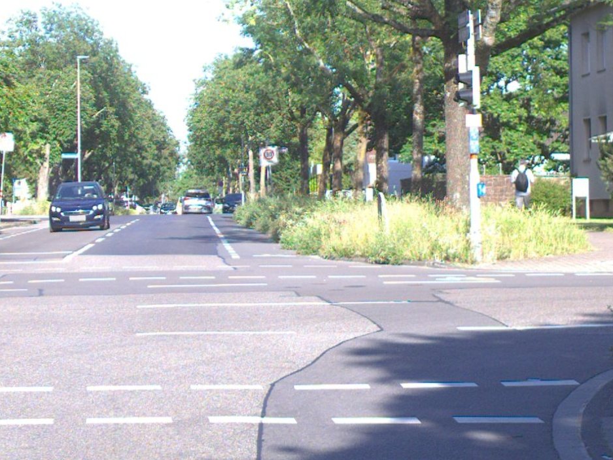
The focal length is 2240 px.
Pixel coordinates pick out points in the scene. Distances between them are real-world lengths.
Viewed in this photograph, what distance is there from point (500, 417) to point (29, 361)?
5.14 meters

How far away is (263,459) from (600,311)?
11.4m

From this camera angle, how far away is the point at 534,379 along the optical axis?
15.6 meters

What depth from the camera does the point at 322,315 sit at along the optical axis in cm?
2281

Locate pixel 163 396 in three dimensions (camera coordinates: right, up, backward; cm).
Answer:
(-93, -109, -1467)

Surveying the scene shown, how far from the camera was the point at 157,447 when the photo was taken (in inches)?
469

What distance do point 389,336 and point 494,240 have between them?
1497 centimetres

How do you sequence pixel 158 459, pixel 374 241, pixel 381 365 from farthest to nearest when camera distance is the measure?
pixel 374 241
pixel 381 365
pixel 158 459

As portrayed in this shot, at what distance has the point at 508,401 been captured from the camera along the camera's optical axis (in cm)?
1433

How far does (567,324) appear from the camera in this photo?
21255 mm

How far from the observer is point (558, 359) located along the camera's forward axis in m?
17.1

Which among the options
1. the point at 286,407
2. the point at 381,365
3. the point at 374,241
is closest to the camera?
the point at 286,407

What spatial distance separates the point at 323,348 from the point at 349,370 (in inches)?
74.3

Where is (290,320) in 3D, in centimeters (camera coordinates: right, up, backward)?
(-16, -88, -2196)

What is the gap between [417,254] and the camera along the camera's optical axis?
35.2m

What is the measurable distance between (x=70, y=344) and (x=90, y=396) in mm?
4374

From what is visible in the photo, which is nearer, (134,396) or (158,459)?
(158,459)

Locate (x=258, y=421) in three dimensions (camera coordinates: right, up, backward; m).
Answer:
(-0.28, -1.11, -13.09)

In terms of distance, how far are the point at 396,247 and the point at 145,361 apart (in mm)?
18741

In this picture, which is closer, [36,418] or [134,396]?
[36,418]

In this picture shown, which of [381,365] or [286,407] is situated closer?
[286,407]

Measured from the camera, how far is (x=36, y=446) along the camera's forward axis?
12.1m

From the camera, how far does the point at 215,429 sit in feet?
41.8
